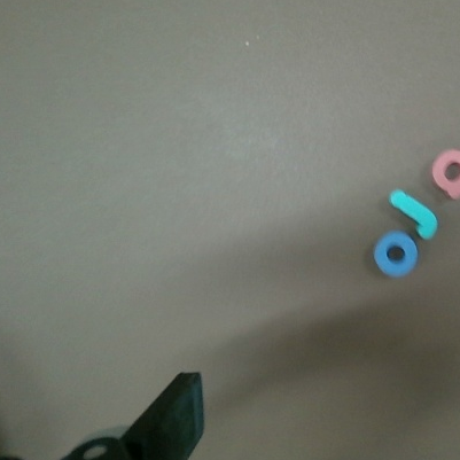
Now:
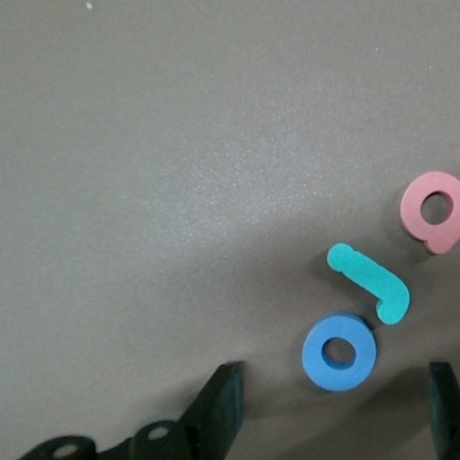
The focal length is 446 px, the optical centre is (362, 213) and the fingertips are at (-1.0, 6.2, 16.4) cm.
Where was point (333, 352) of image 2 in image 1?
[391, 255]
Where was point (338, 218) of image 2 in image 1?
[394, 175]
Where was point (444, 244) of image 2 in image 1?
[458, 193]
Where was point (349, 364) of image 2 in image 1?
[402, 260]
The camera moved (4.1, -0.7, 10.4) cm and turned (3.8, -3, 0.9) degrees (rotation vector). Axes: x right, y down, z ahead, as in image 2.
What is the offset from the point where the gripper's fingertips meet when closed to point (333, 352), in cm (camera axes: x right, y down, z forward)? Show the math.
Match in image 1: (391, 255)
Lens distortion: small
Without the rotation = (391, 255) rotated by (-3.8, 3, -0.9) degrees = (416, 285)
Parallax in x = 416 − 333 = 83 px
Pixels from centre = 416 − 362 = 54 px
Depth = (focal length × move right − pixels from centre × move ahead) ÷ parallax = (446 × 4.1 − 54 × 10.4) ÷ 83 = (1828.6 − 561.6) ÷ 83 = 1267 ÷ 83 = 15.3 cm
Right of the camera = (x − centre x) × depth ÷ focal length = (333 − 362) × 15.3 ÷ 446 = -1.0 cm
Down from the camera = (y − centre y) × depth ÷ focal length = (352 − 213) × 15.3 ÷ 446 = 4.8 cm
From the fingertips = (right, down, depth) − fingertips = (-1.0, 4.8, 15.3) − (-1.0, 6.2, 16.4) = (0.0, -1.4, -1.1) cm
Between the fingers? maybe
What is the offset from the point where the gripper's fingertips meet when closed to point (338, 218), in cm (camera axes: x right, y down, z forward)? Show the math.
Match in image 1: (394, 175)
Lens distortion: small
Without the rotation = (394, 175) rotated by (-3.8, 3, -0.9) degrees = (417, 204)
Parallax in x = 417 − 338 = 79 px
Pixels from centre = 417 − 362 = 55 px
Depth = (focal length × move right − pixels from centre × move ahead) ÷ parallax = (446 × 4.1 − 55 × 10.4) ÷ 79 = (1828.6 − 572) ÷ 79 = 1256.6 ÷ 79 = 15.9 cm
Right of the camera = (x − centre x) × depth ÷ focal length = (338 − 362) × 15.9 ÷ 446 = -0.9 cm
Down from the camera = (y − centre y) × depth ÷ focal length = (218 − 213) × 15.9 ÷ 446 = 0.2 cm
From the fingertips = (right, down, depth) − fingertips = (-0.9, 0.2, 15.9) − (-1.0, 6.2, 16.4) = (0.1, -6.0, -0.5) cm
Between the fingers? no
